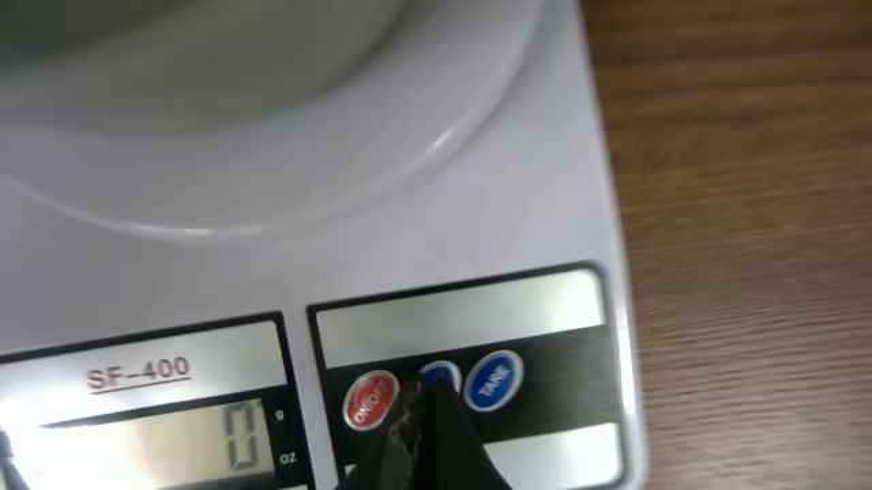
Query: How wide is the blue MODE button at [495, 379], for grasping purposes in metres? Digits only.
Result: 0.01
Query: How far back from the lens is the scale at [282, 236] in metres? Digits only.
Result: 0.10
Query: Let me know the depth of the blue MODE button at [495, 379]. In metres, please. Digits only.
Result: 0.10
